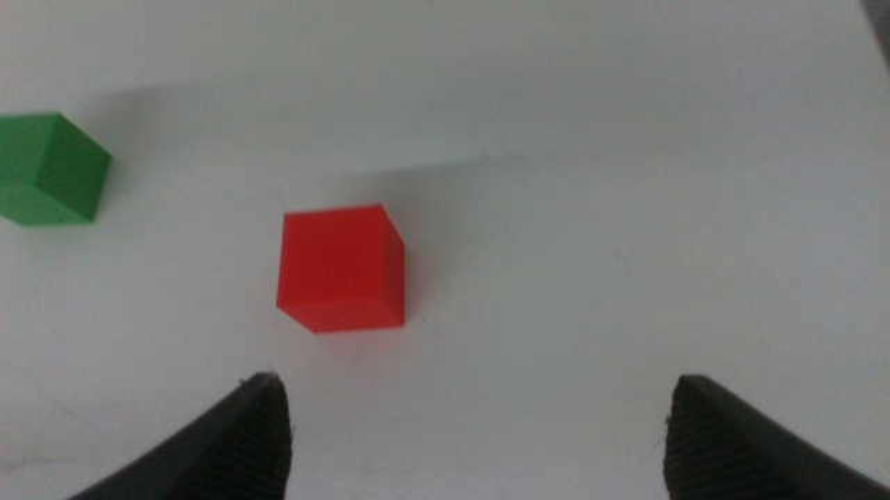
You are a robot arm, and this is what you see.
### Depth estimate for the green cube at 50,170, please. Report lengths in cm. Just the number.
36.3

### Give me the range from the camera to the red cube at 341,267. Report lengths in cm. Just the number.
29.5

### Follow the gripper's pointing line: does it get within 4.7 centimeters of the red cube at 341,267?
no

### Determine the left-right offset of the green cube at 50,170 from the fingertips. Report lengths in cm.
left: 23.3

